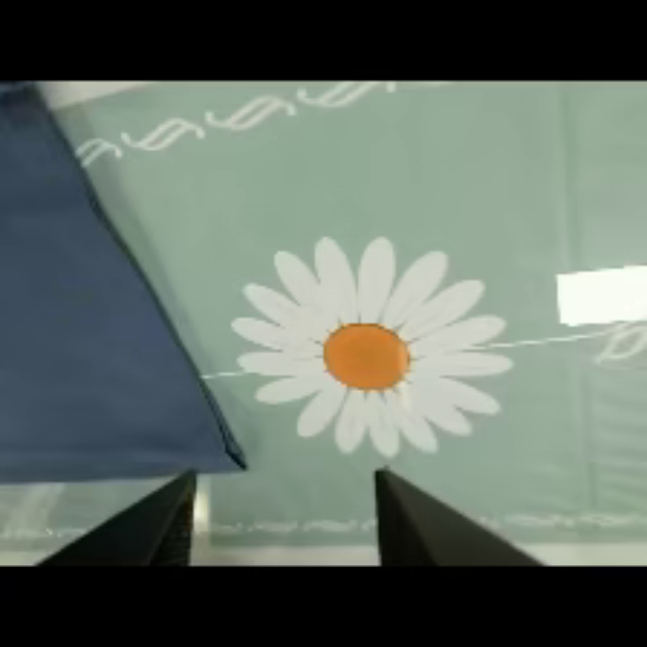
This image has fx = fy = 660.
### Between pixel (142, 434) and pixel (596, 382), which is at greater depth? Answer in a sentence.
Comparing pixel (142, 434) with pixel (596, 382), the object at greater depth is pixel (142, 434).

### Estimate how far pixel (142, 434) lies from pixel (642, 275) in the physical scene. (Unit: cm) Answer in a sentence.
Pixel (142, 434) lies at a distance from pixel (642, 275) of about 24.9 centimeters.

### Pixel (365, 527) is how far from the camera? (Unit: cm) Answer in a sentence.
From where the picture was taken, pixel (365, 527) is about 37.4 centimeters away.

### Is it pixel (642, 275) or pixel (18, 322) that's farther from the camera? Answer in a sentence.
From the camera's viewpoint, the farther of pixel (642, 275) and pixel (18, 322) is pixel (18, 322).

